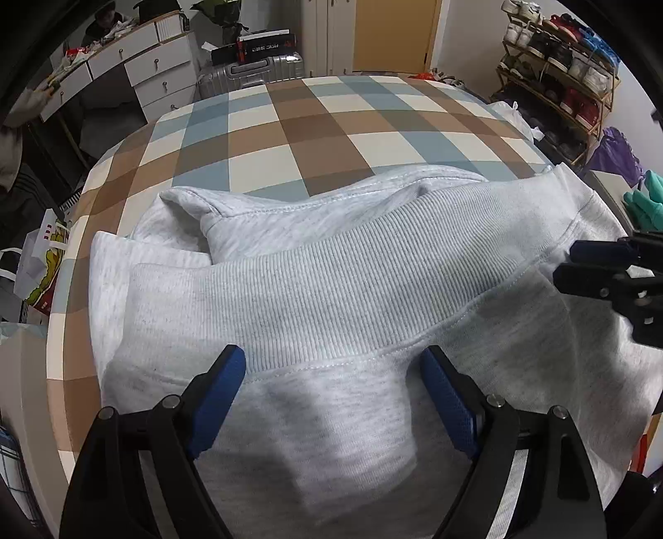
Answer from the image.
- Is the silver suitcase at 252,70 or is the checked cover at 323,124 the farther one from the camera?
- The silver suitcase.
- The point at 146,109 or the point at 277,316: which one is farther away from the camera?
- The point at 146,109.
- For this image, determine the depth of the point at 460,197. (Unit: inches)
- About 5.4 inches.
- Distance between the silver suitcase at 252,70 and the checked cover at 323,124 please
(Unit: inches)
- About 32.4 inches.
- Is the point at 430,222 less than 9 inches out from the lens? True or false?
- True.
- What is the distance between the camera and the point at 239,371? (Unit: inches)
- About 3.9 inches.
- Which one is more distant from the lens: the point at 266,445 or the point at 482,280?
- The point at 482,280.
